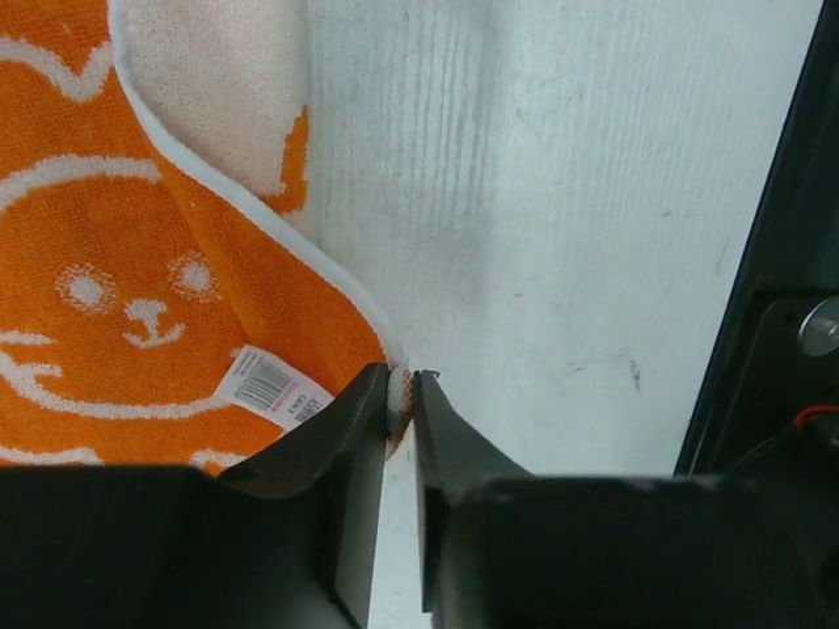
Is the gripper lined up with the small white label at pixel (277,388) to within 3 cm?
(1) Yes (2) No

2

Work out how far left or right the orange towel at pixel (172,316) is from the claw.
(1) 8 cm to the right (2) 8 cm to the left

2

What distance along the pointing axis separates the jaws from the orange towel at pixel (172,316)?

3 cm

